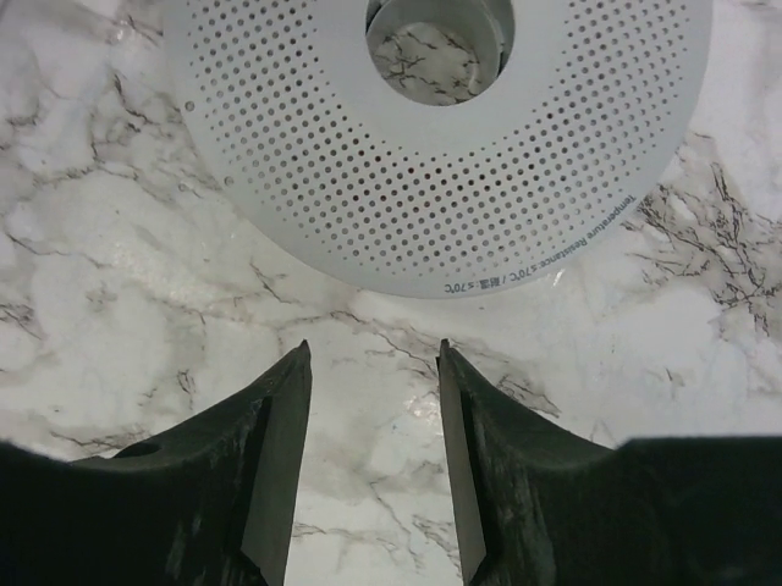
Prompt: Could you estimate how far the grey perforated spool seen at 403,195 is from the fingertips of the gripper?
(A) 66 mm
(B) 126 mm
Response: (A) 66 mm

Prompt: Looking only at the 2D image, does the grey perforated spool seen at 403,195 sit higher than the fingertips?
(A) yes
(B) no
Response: (A) yes

